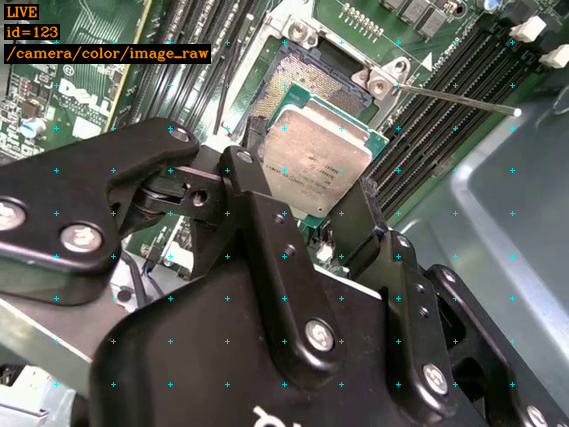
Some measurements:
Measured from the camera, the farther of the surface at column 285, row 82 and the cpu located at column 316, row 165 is the surface at column 285, row 82.
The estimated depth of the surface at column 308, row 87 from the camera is 17.0 cm.
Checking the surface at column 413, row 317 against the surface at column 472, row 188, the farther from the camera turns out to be the surface at column 472, row 188.
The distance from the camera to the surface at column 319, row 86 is 17.0 cm.
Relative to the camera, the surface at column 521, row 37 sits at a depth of 14.7 cm.
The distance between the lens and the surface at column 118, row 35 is 16.4 cm.
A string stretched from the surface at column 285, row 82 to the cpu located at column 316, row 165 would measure 5.0 cm.
